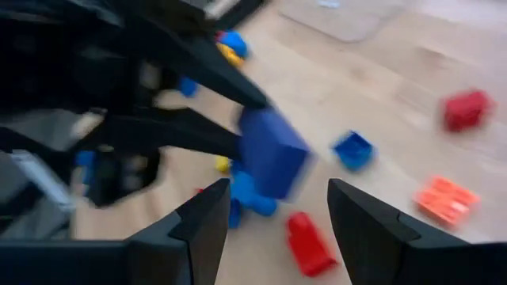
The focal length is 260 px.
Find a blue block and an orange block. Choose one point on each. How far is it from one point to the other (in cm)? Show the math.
Blue block: at (273, 147), depth ~ 9.9 cm
Orange block: at (444, 200), depth ~ 21.5 cm
Difference across the image ~ 16.0 cm
Depth difference = 21.5 - 9.9 = 11.6 cm
Distance = sqrt(difference across the image**2 + depth difference**2) = sqrt(16.0**2 + 11.6**2) = 19.8 cm
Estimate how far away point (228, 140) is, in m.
0.142
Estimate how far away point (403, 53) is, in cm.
33.2
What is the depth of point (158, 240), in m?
0.058
